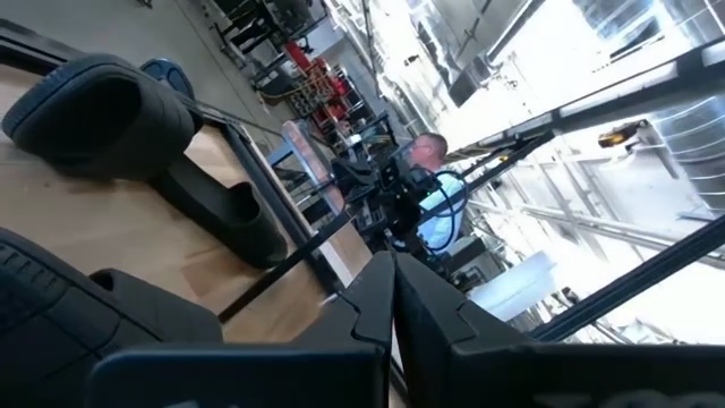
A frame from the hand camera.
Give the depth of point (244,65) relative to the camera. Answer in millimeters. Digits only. 5469
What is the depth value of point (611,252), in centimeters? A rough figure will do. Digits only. 412
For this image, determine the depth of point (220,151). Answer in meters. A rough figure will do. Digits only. 0.68
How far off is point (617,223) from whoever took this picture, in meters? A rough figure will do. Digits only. 3.88
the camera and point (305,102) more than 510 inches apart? no
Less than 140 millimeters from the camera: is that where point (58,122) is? no
